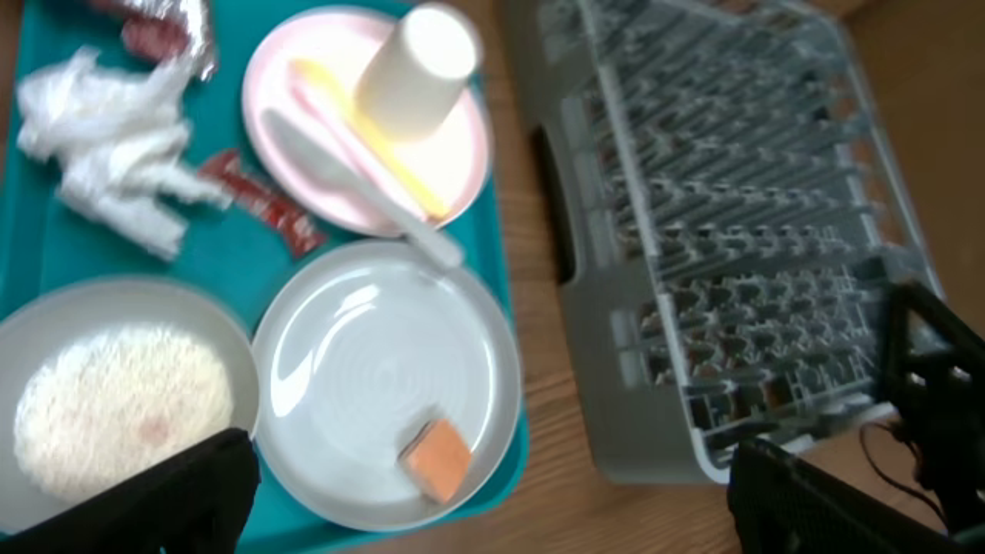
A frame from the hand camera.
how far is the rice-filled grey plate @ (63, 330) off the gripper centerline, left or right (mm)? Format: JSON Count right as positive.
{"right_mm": -222}

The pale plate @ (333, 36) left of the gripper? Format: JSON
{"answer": true}

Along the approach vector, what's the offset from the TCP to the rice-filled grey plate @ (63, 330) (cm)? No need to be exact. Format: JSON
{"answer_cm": 15}

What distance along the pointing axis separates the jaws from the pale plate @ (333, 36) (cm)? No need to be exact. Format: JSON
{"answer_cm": 35}

